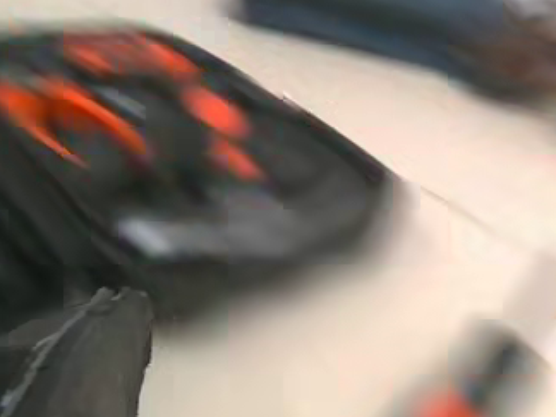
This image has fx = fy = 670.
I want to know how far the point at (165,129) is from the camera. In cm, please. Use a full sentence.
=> The distance from the camera to the point at (165,129) is 33.5cm.
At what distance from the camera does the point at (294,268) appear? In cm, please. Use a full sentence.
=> The camera's distance to the point at (294,268) comes out to 25.4cm.
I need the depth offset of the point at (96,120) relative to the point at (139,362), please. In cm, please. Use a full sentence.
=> How much farther the point at (96,120) is than the point at (139,362) from the camera: 23.2cm.
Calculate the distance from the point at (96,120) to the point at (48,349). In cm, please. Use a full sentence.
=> The 3D distance between the point at (96,120) and the point at (48,349) comes to 27.0cm.
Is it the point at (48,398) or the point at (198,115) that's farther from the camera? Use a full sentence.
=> Between the point at (48,398) and the point at (198,115), the one lying at greater depth is the point at (198,115).
